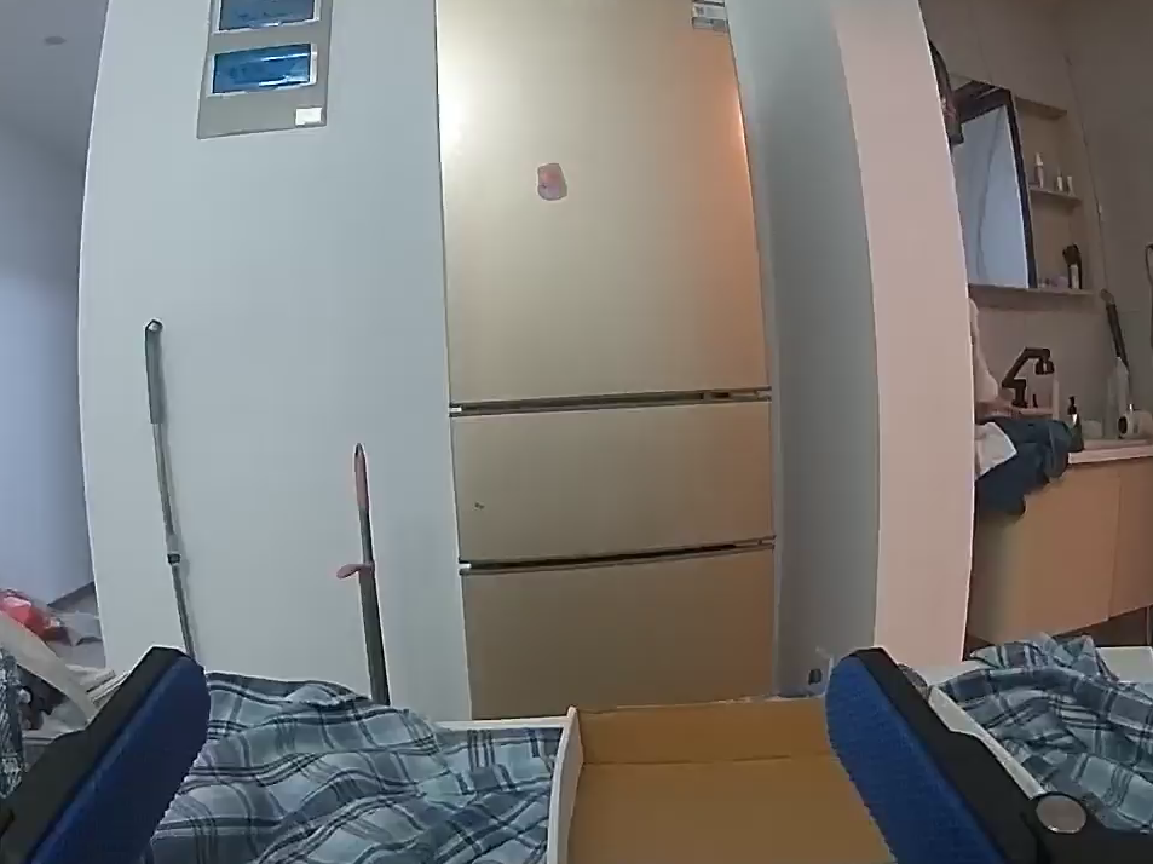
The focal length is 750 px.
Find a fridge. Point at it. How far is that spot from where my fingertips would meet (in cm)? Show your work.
Where the fingertips would meet: at (518, 631), depth ≈ 13.1 cm
Fridge: at (604, 272), depth ≈ 115.7 cm
Forward = object depth - fingertip depth = 115.7 - 13.1 = 102.6 cm
Right of the fingertips ≈ 13.4 cm
Down from the fingertips ≈ -29.5 cm
Total distance = √(forward² + right² + down²) = √(102.6² + 13.4² + (-29.5)²) = 107.6 cm
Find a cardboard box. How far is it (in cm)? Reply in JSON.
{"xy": [725, 807], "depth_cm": 37.1}
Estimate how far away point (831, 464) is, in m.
1.48
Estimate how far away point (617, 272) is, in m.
1.16
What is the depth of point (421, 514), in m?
1.67
